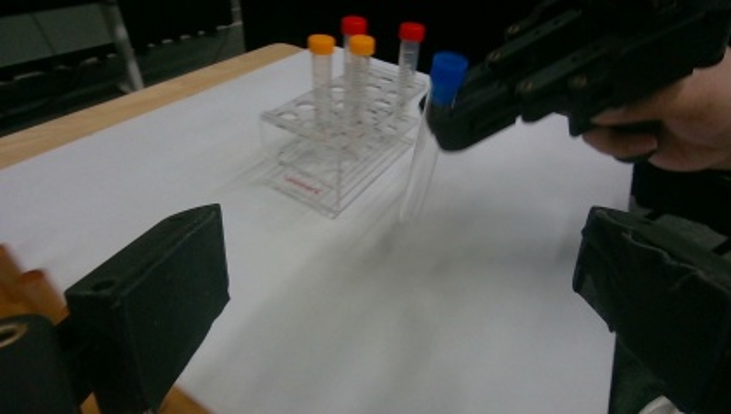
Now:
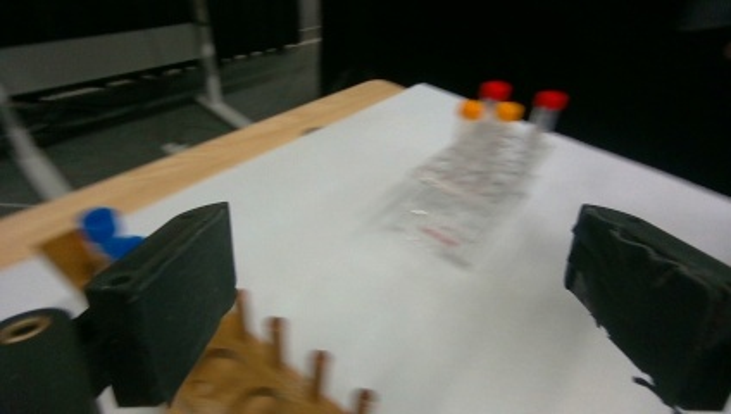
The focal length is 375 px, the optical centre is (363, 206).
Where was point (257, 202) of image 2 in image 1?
[110, 167]
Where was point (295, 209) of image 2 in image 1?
[153, 171]
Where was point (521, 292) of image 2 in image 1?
[386, 231]
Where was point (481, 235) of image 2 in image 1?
[355, 181]
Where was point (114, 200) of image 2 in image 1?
out of view
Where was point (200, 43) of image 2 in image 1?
[113, 26]
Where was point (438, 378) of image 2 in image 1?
[278, 323]
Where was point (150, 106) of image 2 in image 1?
[67, 98]
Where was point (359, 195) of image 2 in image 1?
[229, 153]
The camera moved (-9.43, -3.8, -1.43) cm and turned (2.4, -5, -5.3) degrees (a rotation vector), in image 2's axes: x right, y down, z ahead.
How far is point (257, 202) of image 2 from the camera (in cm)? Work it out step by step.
In image 1: (110, 167)
Lens distortion: small
Without the rotation = (110, 167) rotated by (-2.4, 5, 5.3) degrees = (160, 164)
Shift in x = 160 − 257 = -97 px
Pixels from centre = 160 − 363 = -203 px
Depth = (focal length × move right − pixels from centre × move ahead) ÷ shift = (375 × (-9.43) − (-203) × (-1.43)) ÷ (-97) = (-3536.25 − 290.29) ÷ (-97) = -3826.54 ÷ (-97) = 39.4 cm
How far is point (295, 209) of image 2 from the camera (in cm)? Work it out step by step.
In image 1: (153, 171)
Lens distortion: small
Without the rotation = (153, 171) rotated by (-2.4, 5, 5.3) degrees = (198, 171)
Shift in x = 198 − 295 = -97 px
Pixels from centre = 198 − 363 = -165 px
Depth = (focal length × move right − pixels from centre × move ahead) ÷ shift = (375 × (-9.43) − (-165) × (-1.43)) ÷ (-97) = (-3536.25 − 235.95) ÷ (-97) = -3772.2 ÷ (-97) = 38.9 cm
